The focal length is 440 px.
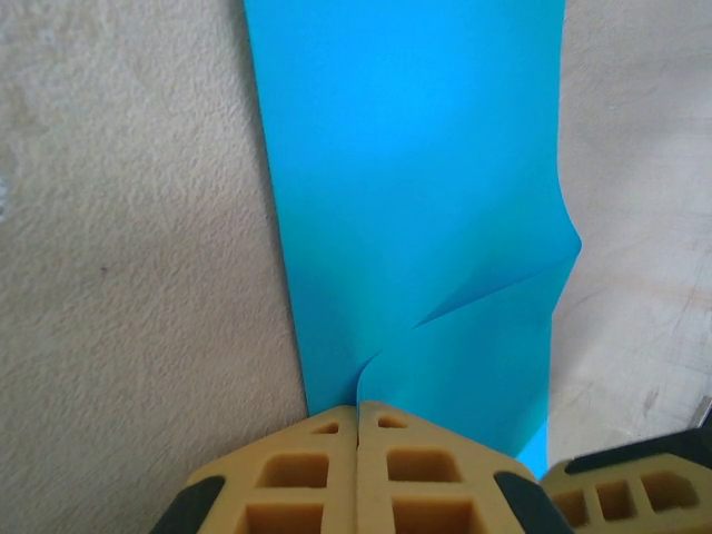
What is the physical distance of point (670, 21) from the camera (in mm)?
167

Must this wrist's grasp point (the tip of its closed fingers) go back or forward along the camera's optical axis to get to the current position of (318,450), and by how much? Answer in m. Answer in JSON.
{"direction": "back", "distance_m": 0.022}

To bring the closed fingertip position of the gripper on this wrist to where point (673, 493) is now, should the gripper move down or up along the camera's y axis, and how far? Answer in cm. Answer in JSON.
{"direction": "down", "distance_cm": 2.1}

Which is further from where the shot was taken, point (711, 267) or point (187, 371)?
point (711, 267)

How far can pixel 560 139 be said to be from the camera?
130 millimetres

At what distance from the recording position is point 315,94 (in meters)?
0.074

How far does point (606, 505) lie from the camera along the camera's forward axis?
0.361 ft

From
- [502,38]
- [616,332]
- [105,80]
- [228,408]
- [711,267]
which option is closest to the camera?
[105,80]

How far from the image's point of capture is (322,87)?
7.5cm

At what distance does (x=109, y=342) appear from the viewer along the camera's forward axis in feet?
0.200

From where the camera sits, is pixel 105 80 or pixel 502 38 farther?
pixel 502 38

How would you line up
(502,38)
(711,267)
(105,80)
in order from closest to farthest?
(105,80), (502,38), (711,267)

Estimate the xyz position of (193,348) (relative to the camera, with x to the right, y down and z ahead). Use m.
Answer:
(-0.025, 0.014, 0.069)

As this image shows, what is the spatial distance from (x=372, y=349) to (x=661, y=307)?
0.210 m

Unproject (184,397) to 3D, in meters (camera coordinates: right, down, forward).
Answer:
(-0.027, 0.022, 0.070)

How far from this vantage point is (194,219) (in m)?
0.065

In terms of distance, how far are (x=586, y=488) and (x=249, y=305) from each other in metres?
0.100

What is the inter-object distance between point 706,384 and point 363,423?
1.334 feet

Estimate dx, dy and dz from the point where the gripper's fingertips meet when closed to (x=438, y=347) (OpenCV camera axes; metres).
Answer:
(0.021, -0.013, 0.016)

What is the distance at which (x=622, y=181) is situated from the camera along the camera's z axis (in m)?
0.166

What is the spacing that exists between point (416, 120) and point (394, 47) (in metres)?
0.015

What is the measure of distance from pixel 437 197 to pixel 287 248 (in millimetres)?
40

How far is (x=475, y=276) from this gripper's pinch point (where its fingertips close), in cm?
4.9

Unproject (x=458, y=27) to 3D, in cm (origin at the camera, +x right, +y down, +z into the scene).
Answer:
(2.3, -5.1, 9.3)

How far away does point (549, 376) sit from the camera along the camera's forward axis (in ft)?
0.510

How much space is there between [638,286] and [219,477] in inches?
8.10

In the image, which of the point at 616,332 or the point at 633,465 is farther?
the point at 616,332
